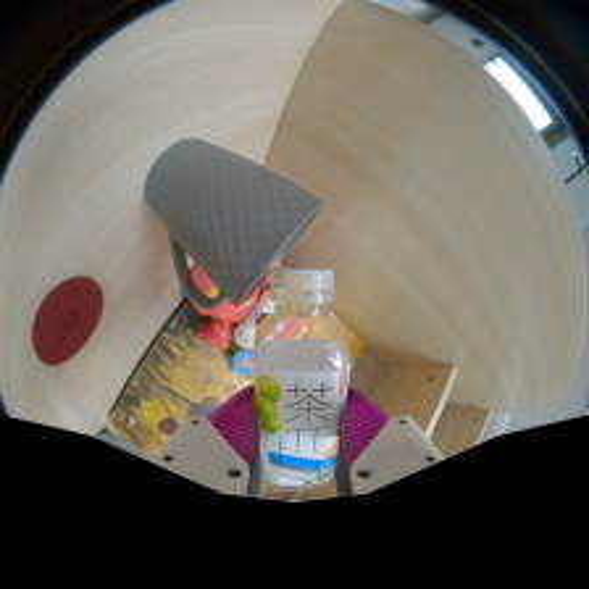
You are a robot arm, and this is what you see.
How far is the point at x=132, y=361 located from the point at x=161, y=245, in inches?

9.6in

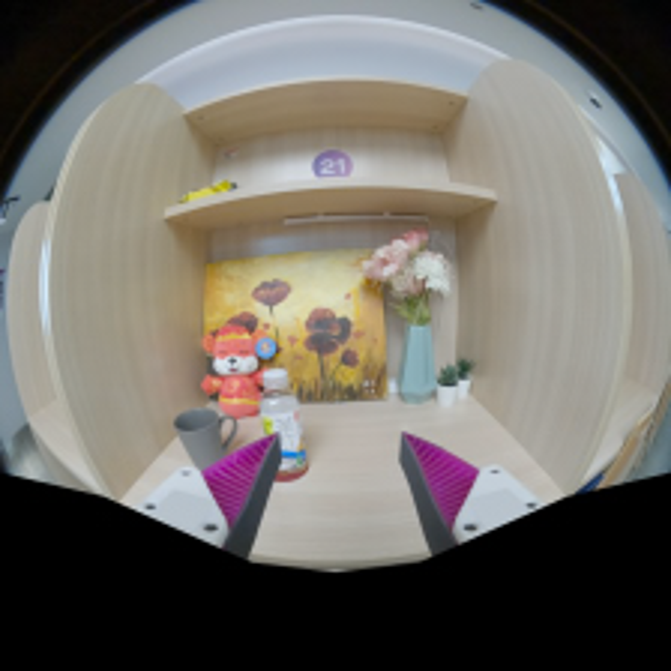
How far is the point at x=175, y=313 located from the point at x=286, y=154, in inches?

22.2in

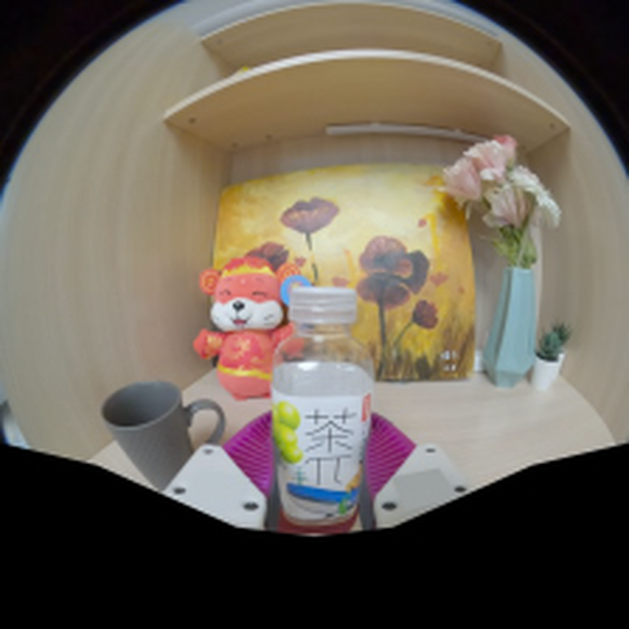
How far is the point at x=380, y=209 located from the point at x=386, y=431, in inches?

14.8in

